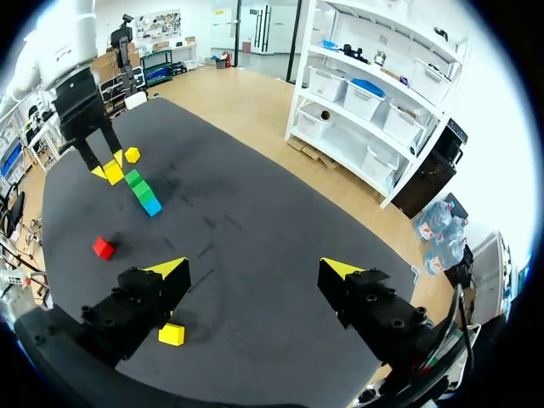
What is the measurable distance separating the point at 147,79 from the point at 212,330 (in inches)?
143.95

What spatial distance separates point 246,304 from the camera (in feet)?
0.79

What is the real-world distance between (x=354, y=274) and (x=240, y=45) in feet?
15.75

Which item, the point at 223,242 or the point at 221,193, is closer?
the point at 223,242

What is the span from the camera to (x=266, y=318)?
23.0 centimetres

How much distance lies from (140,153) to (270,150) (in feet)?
4.16

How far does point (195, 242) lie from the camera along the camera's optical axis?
0.29m

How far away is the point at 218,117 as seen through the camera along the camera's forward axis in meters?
1.84

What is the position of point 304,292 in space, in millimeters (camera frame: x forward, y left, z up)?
(258, -71, -154)

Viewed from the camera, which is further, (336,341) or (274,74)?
(274,74)

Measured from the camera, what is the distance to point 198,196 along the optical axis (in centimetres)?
35.3

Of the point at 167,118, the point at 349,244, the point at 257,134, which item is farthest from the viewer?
the point at 257,134

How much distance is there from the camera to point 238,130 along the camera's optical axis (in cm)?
171.8

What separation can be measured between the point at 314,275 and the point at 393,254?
202 mm

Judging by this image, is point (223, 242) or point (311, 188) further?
point (311, 188)

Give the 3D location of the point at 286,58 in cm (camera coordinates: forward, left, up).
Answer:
(286.3, -51.4, 290.3)

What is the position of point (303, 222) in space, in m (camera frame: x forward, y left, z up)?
(0.338, -0.082, -0.046)

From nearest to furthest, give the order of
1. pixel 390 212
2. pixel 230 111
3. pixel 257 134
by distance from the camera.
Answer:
pixel 390 212, pixel 257 134, pixel 230 111

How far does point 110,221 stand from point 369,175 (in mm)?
1599

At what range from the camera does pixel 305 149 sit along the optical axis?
1.56m

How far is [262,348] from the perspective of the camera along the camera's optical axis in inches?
7.87

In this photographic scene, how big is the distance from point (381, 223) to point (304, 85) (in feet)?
9.04

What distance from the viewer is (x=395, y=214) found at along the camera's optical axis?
1.26 m
